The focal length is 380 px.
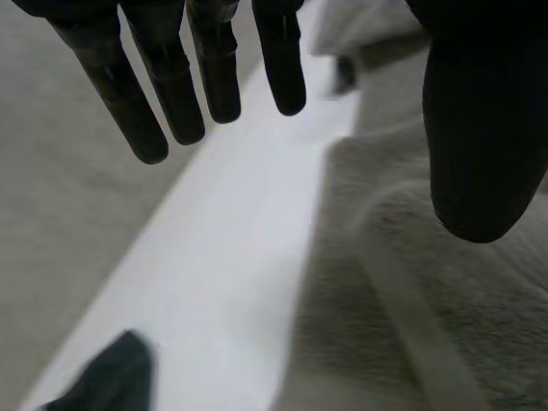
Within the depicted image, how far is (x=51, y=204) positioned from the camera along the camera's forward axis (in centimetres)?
58.5

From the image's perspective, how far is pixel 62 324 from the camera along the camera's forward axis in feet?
1.930

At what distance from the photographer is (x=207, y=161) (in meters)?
0.650

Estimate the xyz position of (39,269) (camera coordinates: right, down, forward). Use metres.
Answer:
(-0.356, 0.096, 0.573)

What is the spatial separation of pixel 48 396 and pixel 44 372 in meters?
0.074

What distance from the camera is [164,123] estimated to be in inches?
27.50

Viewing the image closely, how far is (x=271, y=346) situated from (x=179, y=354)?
113 mm

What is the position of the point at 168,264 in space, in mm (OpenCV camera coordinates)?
(-136, 76, 486)

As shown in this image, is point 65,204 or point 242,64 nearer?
point 65,204

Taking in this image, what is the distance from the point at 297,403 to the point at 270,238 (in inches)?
6.25

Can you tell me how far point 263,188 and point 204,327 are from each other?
0.544ft

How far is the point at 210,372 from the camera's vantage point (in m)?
0.295

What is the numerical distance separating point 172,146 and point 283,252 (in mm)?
454

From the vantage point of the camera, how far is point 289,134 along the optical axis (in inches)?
18.68

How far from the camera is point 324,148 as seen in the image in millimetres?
390

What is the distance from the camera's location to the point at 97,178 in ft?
2.060

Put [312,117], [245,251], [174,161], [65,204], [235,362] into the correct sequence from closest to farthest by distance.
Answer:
[235,362], [245,251], [312,117], [65,204], [174,161]

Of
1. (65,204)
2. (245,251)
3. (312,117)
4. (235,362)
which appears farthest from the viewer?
(65,204)

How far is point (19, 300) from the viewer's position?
556 mm

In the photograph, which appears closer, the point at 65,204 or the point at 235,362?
the point at 235,362

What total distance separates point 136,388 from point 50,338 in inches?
12.88

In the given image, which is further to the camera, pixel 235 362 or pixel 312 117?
pixel 312 117

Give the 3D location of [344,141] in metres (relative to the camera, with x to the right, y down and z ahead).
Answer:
(0.069, -0.063, 0.370)
